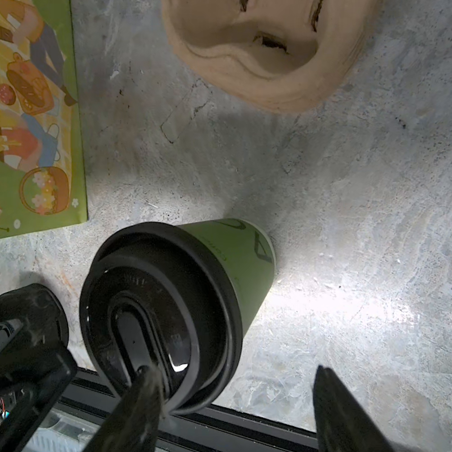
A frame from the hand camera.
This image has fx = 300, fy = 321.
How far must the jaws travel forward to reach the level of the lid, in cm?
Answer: ~3.9 centimetres
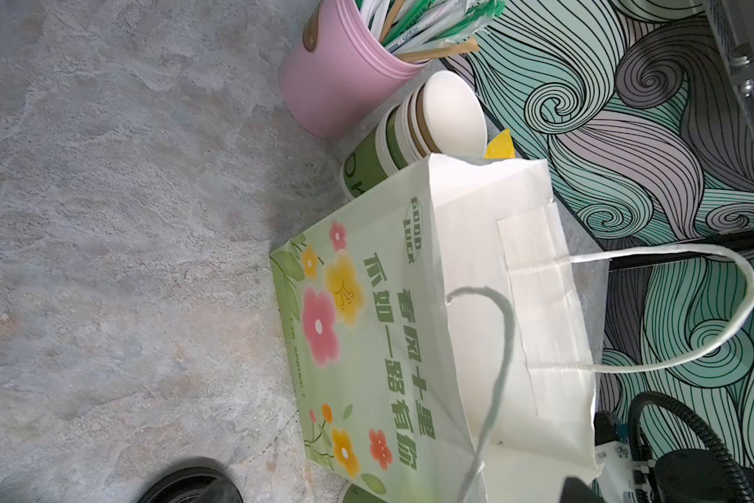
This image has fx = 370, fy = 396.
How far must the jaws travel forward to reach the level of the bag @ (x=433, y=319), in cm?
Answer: ~10.6 centimetres
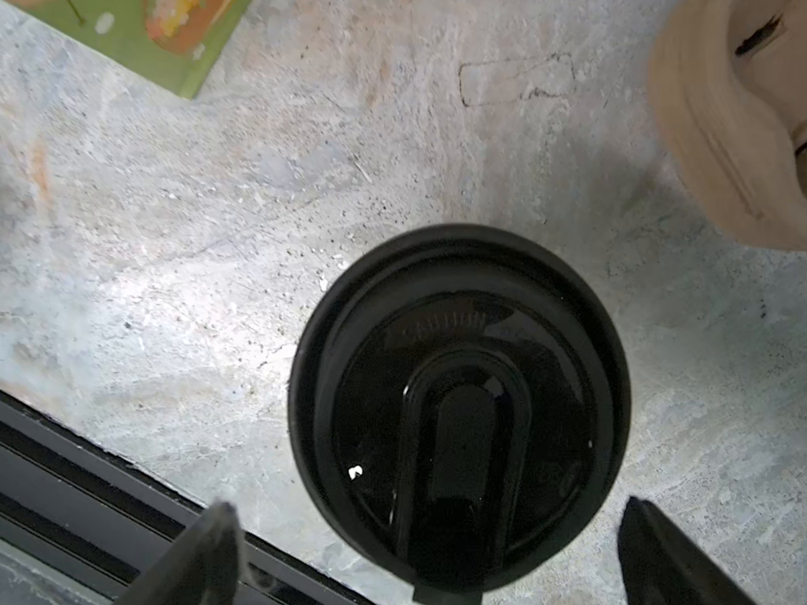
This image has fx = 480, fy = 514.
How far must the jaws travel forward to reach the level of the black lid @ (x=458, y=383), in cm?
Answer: ~2.7 centimetres
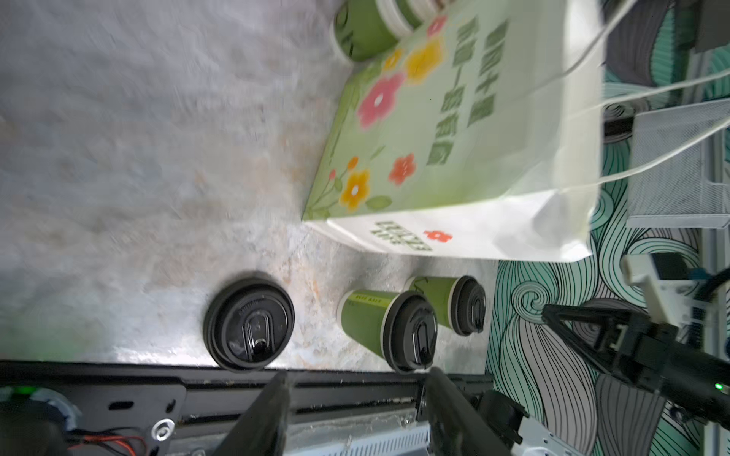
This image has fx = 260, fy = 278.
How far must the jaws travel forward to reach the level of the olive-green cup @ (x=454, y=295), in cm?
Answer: ~24.2 centimetres
